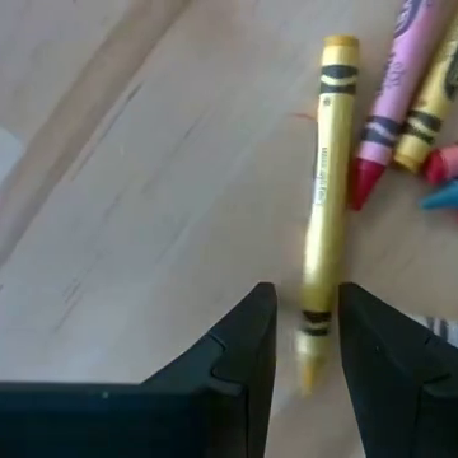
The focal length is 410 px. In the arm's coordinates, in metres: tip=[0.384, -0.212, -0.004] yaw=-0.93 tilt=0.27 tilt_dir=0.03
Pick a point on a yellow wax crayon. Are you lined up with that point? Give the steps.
Yellow wax crayon: at (323, 202)
Spot straight below the gripper: (311, 304)
Gap right in the picture: about 0.003 m
Gap up in the picture: about 0.027 m
Picture right, in the arm's axes = (cos(yaw), sin(yaw)) = (cos(-0.93), sin(-0.93)) = (0.598, -0.802)
Picture up, in the arm's axes = (-sin(yaw), cos(yaw)) = (0.802, 0.598)
Move = gap right * picture right + gap up * picture up = 0.003 * (0.598, -0.802) + 0.027 * (0.802, 0.598) = (0.023, 0.014) m
New position = tip + move = (0.384, -0.212) + (0.023, 0.014) = (0.407, -0.198) m
Length of the move = sqrt(0.023^2 + 0.014^2) = 0.027 m
Lined up (within 0.02 m)? 0.027 >= 0.02, so no
